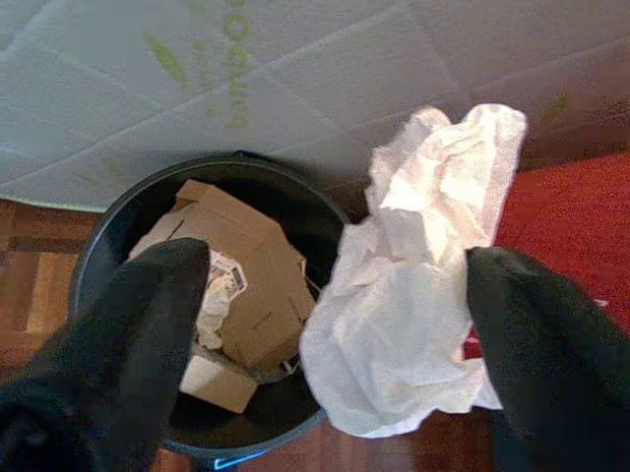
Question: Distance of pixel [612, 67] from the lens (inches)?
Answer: 10.2

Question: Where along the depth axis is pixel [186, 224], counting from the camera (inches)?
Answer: 18.3

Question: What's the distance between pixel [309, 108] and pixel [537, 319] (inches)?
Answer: 10.9

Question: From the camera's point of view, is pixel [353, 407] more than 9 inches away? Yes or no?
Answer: no

